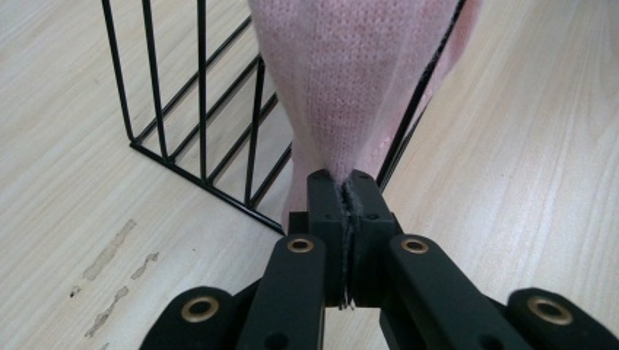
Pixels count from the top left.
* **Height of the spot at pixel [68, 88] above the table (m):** 0.000
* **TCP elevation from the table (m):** 0.079
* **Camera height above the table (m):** 0.185
